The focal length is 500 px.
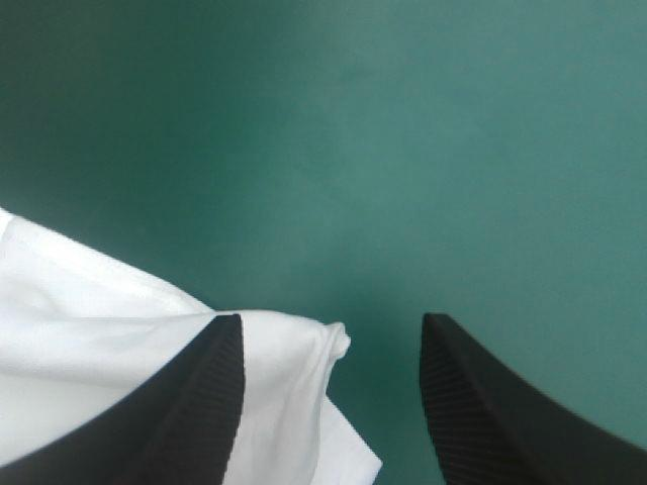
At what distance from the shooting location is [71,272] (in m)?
0.210

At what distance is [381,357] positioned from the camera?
21.5cm

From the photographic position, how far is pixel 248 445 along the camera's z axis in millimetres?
194

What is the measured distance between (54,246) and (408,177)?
0.155 m

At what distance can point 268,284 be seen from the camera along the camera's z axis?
223mm

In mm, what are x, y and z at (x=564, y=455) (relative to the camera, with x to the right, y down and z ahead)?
(31, 31, 65)

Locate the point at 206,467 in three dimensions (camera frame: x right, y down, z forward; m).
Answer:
(-0.021, 0.046, 0.093)

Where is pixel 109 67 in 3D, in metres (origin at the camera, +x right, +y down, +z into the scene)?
(-0.104, -0.074, 0.247)

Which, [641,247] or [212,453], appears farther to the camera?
[641,247]

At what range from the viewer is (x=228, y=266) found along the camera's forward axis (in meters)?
0.225

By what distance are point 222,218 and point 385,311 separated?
8.5 cm

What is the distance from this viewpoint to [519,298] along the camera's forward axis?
8.48 inches

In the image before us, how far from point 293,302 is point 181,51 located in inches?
5.28

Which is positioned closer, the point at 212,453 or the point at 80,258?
the point at 212,453

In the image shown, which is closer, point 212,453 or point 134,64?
point 212,453

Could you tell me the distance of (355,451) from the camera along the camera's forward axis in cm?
19.8

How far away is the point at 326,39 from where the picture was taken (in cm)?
24.2

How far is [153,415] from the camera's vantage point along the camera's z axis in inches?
3.04

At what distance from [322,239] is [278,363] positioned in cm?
6.1

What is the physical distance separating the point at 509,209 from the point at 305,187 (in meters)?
0.091

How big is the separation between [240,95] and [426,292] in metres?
0.126
